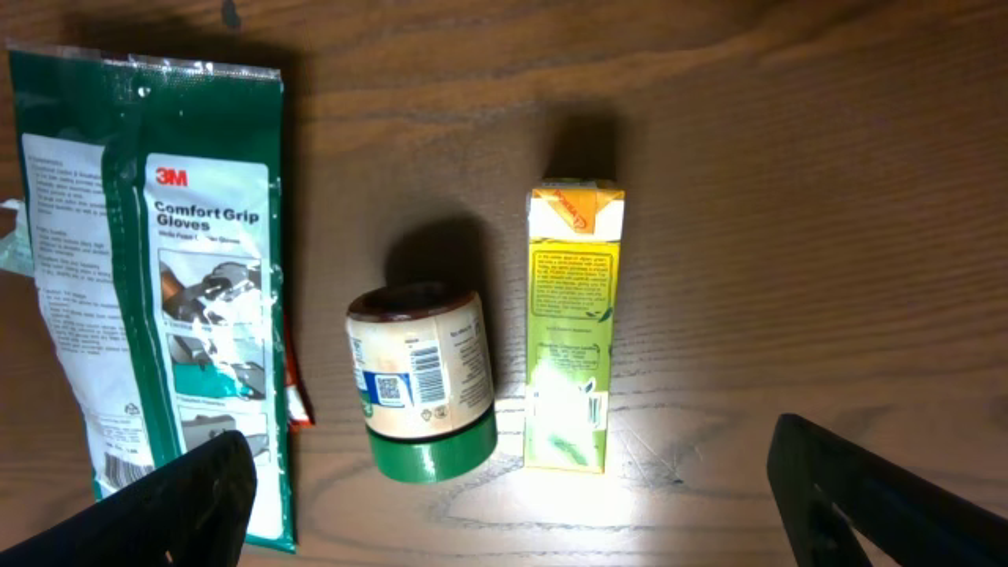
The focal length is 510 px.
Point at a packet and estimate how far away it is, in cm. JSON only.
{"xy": [148, 133], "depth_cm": 24.5}
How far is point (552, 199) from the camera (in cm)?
20.9
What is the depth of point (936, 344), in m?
0.253
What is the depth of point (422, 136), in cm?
26.5
